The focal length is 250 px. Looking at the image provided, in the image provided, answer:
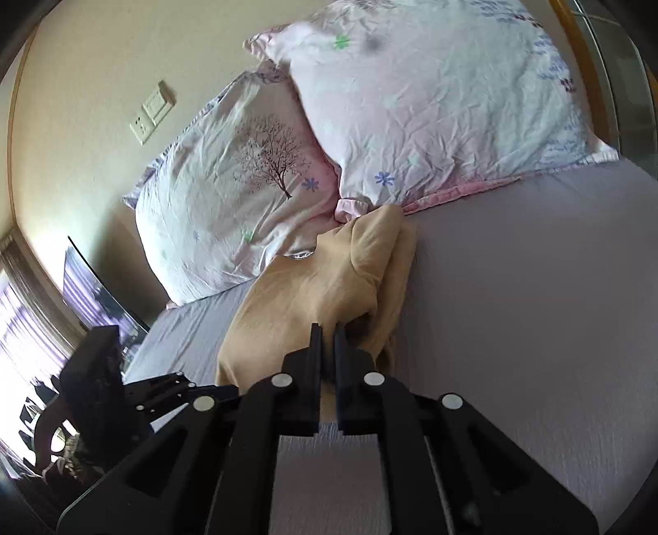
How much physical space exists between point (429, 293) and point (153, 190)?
0.577 metres

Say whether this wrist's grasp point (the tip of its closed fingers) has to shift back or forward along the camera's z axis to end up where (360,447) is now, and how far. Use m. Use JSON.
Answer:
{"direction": "forward", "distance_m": 0.023}

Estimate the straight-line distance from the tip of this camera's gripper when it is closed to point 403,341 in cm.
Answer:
10.7

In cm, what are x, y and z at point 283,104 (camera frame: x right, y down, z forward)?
(-7.1, -26.4, 34.0)

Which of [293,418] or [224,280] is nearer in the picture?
[293,418]

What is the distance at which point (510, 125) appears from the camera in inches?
8.32

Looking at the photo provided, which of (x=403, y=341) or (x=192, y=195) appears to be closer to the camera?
(x=403, y=341)

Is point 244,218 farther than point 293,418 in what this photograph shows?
Yes

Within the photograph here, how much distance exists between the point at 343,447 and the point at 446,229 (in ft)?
0.880

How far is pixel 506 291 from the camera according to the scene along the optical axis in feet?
0.599

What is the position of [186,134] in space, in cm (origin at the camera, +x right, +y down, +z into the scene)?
(-26.6, -25.3, 37.2)

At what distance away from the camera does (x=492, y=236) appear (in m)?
0.237

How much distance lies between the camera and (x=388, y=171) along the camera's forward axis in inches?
12.27

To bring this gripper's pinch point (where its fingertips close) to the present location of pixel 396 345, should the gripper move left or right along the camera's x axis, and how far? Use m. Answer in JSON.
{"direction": "right", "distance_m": 0.060}

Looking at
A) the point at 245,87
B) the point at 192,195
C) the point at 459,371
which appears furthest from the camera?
the point at 192,195

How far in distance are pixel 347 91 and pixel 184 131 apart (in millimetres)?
334

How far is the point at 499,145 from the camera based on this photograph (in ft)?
0.779

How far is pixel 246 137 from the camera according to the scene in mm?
349

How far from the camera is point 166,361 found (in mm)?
414

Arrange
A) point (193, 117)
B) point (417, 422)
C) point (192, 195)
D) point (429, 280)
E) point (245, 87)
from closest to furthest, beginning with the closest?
point (417, 422)
point (429, 280)
point (245, 87)
point (192, 195)
point (193, 117)

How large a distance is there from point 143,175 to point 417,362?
714 millimetres

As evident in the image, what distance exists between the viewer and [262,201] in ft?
1.288

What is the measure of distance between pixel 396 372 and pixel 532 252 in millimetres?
178

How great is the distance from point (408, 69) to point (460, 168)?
145 millimetres

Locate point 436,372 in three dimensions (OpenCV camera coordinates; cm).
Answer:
(8.3, 7.9, 17.0)

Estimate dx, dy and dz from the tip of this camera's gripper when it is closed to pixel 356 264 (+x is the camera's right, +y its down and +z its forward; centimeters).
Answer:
(2.3, -4.0, 7.9)

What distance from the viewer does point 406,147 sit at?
0.279 meters
